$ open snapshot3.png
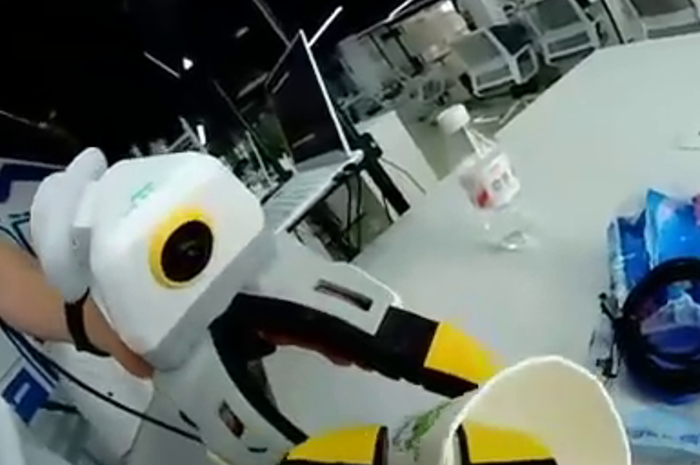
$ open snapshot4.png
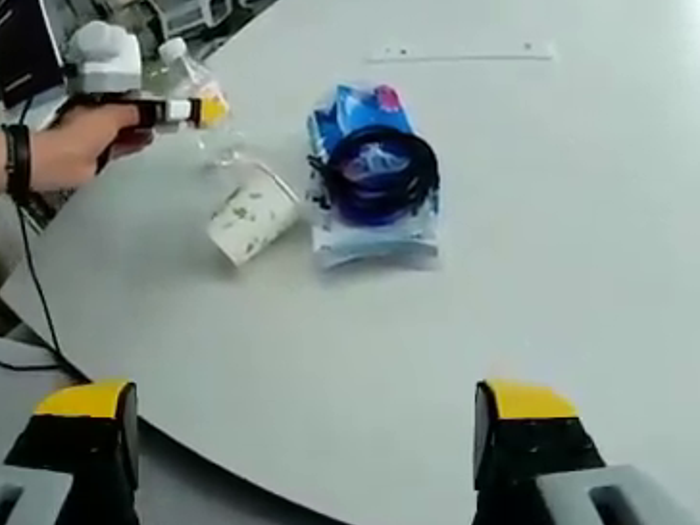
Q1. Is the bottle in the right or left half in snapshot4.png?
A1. Left.

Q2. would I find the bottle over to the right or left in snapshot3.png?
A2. Right.

